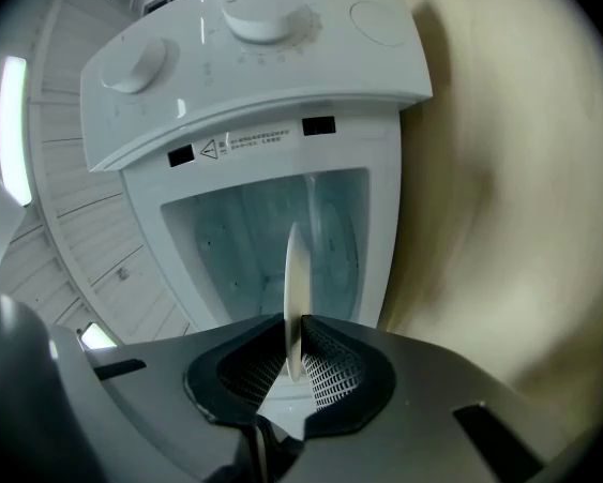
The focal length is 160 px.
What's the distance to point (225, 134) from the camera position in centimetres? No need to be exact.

about 10 cm

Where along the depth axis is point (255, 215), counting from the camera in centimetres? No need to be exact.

about 40 cm

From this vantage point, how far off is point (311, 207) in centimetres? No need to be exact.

about 41 cm

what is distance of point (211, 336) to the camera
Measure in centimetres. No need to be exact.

about 7 cm

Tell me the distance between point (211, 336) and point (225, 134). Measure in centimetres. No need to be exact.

about 13 cm

